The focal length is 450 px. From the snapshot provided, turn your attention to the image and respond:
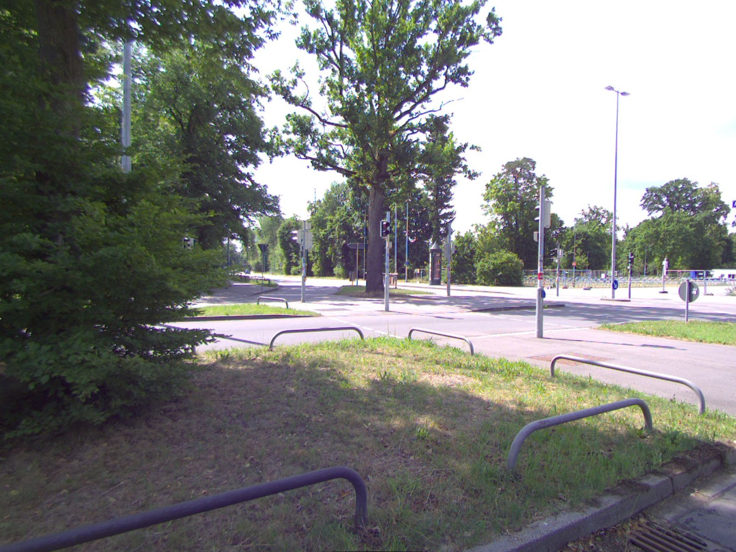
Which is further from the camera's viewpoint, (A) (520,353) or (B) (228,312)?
(B) (228,312)

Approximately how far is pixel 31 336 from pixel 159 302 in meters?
0.93

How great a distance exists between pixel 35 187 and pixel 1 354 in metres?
1.35

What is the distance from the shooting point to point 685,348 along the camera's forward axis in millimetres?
8652

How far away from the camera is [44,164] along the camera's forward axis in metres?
3.98

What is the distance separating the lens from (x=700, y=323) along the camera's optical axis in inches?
470

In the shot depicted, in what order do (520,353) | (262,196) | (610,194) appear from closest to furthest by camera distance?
(520,353) → (610,194) → (262,196)

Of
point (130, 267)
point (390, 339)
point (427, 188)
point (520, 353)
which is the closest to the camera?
point (130, 267)

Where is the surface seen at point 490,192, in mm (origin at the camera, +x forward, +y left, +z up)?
(79095, -21482, 14099)

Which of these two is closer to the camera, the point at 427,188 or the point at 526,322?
the point at 526,322

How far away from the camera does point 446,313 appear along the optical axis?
597 inches

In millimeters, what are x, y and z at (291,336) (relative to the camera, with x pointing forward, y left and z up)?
(9980, 1676, -1279)

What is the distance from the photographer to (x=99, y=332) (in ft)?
12.6

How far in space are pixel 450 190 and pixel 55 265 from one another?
219 ft

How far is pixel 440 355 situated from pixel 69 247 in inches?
204

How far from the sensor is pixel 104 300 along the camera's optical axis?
149 inches

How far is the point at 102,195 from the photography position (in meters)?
4.63

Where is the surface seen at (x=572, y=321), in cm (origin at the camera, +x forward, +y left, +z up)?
(1350, -617, -131)

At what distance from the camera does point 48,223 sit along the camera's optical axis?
12.7ft

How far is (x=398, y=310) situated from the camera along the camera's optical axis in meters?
15.7

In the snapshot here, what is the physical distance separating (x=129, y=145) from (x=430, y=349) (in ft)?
18.2

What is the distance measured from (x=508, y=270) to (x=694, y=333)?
45.0 meters

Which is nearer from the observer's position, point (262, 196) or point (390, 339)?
point (390, 339)
